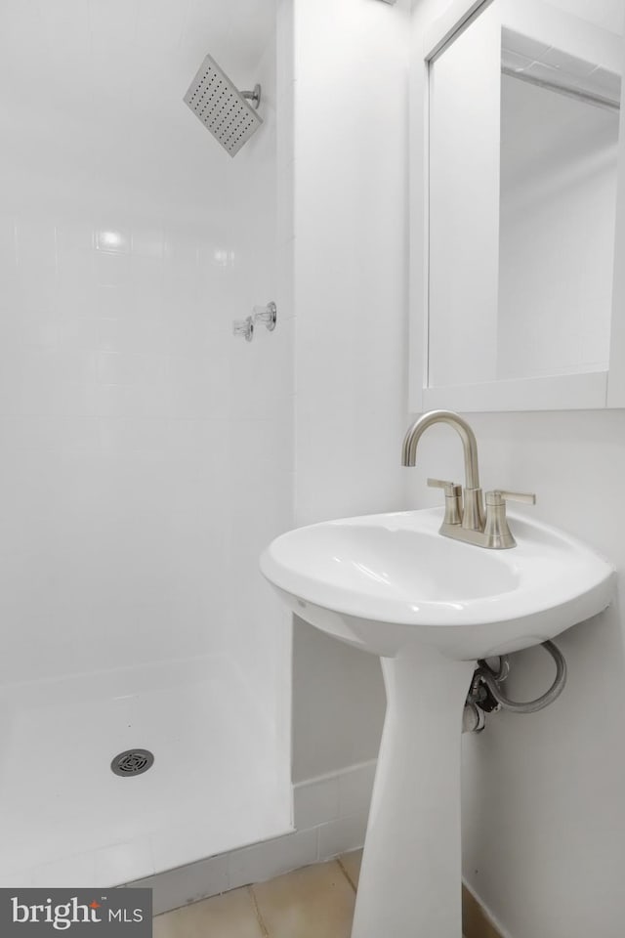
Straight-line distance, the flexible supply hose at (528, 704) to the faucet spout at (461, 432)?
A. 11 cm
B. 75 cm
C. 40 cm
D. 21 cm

C. 40 cm

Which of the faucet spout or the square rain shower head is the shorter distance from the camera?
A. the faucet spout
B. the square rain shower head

A. the faucet spout

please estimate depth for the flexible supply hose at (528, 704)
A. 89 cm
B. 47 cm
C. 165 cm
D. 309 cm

A. 89 cm

